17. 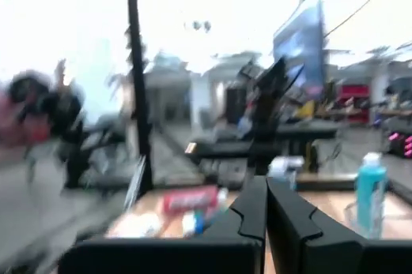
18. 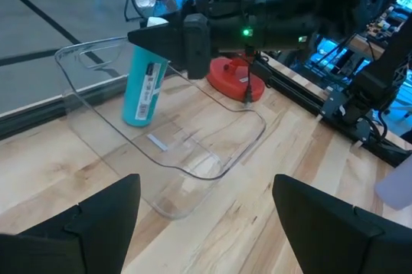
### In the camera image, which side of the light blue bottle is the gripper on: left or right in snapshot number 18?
Right

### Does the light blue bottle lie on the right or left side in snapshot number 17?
Right

